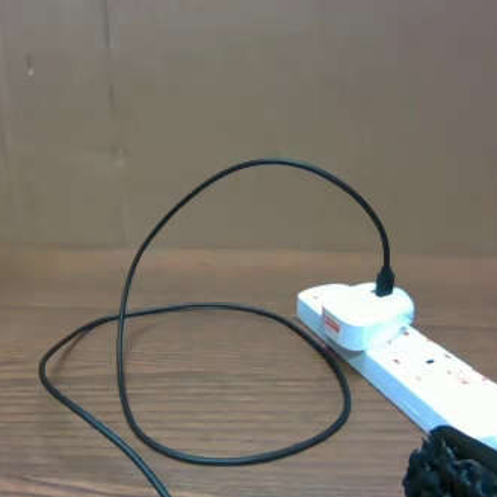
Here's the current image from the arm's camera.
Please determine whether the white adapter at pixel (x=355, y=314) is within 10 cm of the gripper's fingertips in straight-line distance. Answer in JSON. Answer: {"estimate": false}
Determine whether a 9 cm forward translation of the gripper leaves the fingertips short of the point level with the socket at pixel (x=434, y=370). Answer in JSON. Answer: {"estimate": true}
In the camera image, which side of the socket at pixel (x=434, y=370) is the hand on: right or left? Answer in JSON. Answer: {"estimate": "left"}
